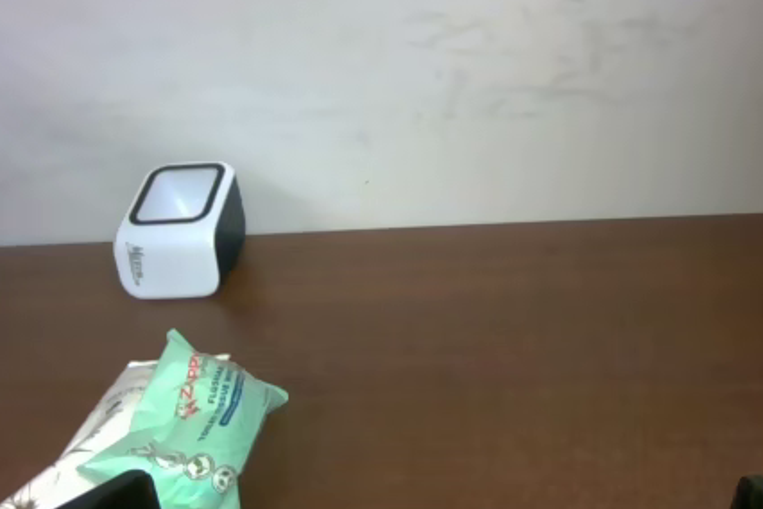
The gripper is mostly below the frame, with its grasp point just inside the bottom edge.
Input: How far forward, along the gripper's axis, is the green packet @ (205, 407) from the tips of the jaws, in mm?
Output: 184 mm
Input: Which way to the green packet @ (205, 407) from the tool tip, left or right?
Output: left
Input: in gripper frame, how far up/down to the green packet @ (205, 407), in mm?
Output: 115 mm down
